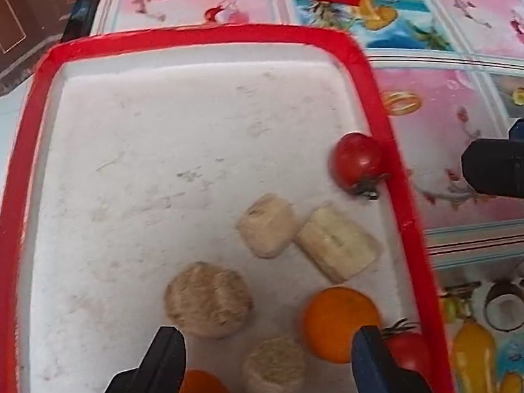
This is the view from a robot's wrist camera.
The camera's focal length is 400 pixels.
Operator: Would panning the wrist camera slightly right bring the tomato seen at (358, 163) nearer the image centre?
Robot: yes
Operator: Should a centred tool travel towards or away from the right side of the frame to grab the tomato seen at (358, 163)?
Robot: towards
